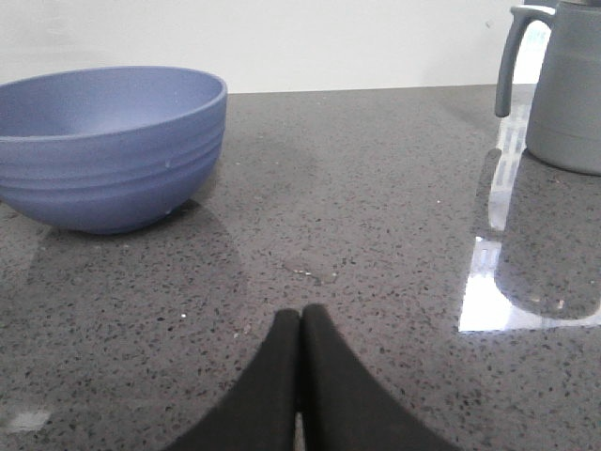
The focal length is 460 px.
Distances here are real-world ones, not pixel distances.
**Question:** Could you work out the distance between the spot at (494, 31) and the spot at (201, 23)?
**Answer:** The distance from the spot at (494, 31) to the spot at (201, 23) is 33.8 cm.

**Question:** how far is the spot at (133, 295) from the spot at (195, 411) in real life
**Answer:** The distance of the spot at (195, 411) from the spot at (133, 295) is about 7.9 cm.

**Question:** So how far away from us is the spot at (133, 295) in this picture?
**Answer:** The spot at (133, 295) sits 22.5 cm from the camera.

